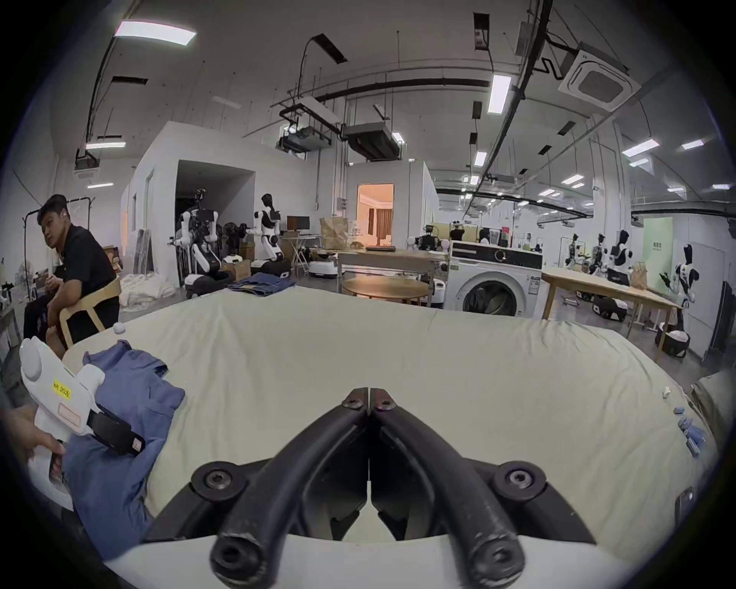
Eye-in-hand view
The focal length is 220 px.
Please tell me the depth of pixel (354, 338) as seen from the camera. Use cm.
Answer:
59.0
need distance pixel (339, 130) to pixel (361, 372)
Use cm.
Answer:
634.9
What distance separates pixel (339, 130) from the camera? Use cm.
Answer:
476.1
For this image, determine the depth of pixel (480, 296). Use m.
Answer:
1.229
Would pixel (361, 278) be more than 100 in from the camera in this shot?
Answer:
nope
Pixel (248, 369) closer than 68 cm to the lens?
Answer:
yep
